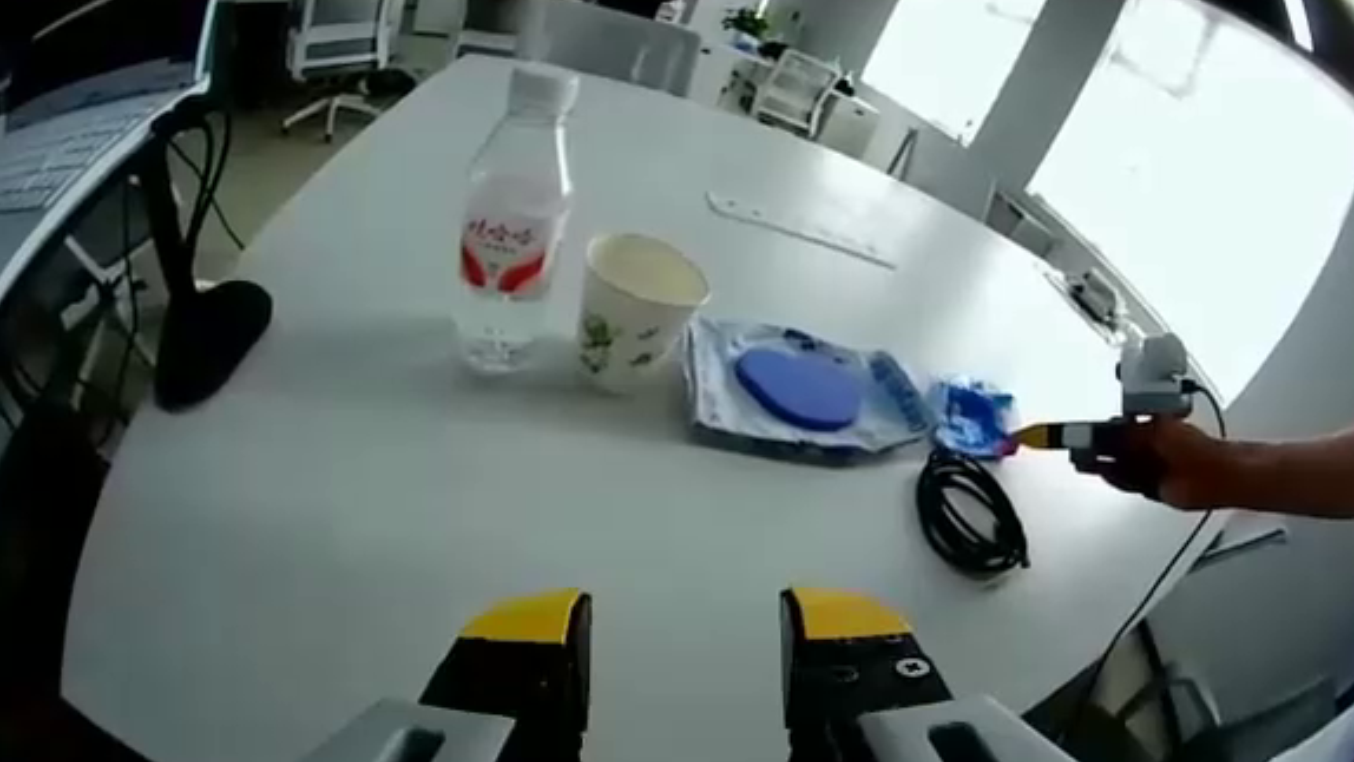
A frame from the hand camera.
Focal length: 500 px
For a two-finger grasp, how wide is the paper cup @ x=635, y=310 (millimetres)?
Somewhere near 61 mm.
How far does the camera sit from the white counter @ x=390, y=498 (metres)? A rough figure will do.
The white counter @ x=390, y=498 sits about 0.20 m away.
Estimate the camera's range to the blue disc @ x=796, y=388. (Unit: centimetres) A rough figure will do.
Approximately 35 cm.
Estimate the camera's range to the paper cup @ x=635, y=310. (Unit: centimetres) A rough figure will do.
Maybe 26 cm.
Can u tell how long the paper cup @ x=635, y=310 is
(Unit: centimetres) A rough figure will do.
Around 9 cm, longest side.
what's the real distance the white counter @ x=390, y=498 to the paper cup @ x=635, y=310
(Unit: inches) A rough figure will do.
~6 in
